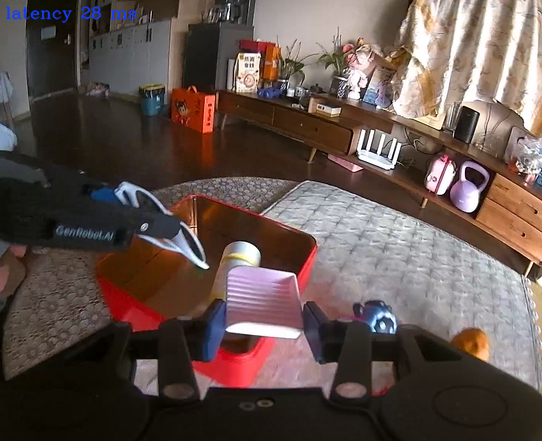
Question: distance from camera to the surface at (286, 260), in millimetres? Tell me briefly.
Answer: Depth: 369 mm.

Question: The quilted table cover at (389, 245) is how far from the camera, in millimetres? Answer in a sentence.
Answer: Its depth is about 450 mm.

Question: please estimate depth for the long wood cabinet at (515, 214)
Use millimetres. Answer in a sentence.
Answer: The camera is 1123 mm from the long wood cabinet at (515, 214).

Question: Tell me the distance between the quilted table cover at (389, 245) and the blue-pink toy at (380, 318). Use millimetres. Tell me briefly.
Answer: Estimated: 212 mm.

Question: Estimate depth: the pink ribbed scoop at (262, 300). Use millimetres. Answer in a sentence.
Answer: That's 143 mm.

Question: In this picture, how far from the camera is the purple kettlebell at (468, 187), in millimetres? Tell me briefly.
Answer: Somewhere near 1288 mm.

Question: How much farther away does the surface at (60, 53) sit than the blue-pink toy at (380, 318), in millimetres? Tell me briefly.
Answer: Something like 3250 mm.

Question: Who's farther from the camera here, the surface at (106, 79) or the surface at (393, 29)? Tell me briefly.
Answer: the surface at (106, 79)

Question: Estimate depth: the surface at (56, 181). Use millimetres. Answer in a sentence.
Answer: The depth is 165 mm.

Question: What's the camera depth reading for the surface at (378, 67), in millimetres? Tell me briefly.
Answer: Maybe 1621 mm.

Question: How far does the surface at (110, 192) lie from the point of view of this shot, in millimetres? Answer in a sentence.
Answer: It's 200 mm away.

